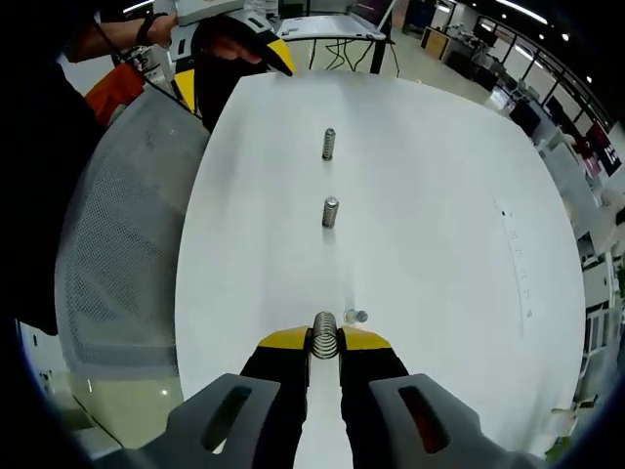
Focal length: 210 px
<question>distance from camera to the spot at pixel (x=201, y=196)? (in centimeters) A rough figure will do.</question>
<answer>28 cm</answer>
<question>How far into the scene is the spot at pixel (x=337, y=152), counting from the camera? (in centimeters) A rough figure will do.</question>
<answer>32 cm</answer>
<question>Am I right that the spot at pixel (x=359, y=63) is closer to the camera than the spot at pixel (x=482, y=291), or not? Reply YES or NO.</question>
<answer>NO</answer>
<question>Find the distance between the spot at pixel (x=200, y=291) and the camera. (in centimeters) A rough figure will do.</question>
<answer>23 cm</answer>
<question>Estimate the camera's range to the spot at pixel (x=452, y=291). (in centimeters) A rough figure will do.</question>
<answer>24 cm</answer>
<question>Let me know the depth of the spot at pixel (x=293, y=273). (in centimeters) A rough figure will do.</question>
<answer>24 cm</answer>
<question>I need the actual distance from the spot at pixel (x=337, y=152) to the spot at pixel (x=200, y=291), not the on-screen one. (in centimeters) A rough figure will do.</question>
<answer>29 cm</answer>
